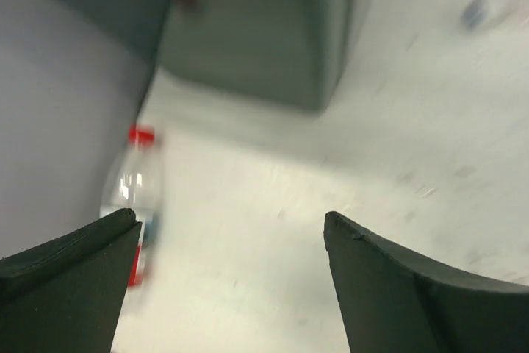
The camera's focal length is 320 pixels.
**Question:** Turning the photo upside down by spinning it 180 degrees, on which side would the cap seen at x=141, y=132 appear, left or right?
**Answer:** right

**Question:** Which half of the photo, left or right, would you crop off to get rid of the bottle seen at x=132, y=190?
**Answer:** left

